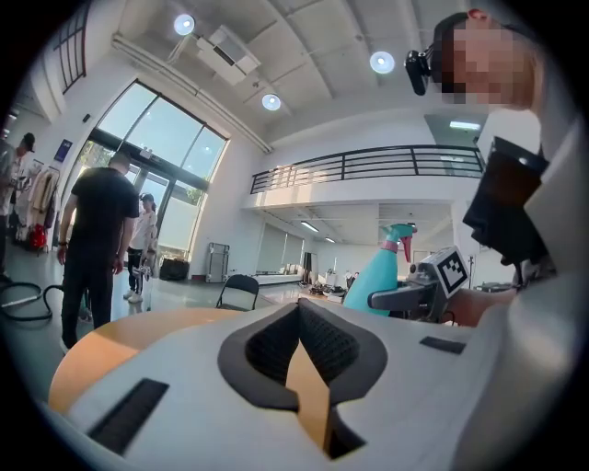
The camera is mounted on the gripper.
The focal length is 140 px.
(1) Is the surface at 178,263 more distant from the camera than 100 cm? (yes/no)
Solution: Yes
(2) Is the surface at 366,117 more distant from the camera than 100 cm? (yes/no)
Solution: Yes
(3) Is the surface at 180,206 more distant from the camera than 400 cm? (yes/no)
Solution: No
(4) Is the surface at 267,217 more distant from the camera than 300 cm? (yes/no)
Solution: Yes
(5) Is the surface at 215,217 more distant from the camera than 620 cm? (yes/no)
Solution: No
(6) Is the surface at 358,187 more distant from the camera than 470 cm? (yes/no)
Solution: No
